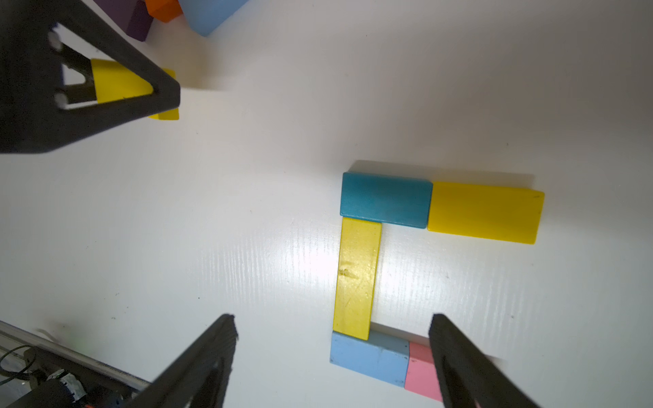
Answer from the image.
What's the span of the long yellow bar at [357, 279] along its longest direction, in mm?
Approx. 88 mm
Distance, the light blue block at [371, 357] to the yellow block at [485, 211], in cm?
Approx. 12.9 cm
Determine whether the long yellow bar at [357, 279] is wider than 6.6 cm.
No
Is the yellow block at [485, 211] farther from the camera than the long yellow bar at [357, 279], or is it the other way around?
The long yellow bar
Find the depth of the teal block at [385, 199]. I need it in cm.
Approx. 15.4 cm
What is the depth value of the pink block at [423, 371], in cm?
Approx. 16.7 cm
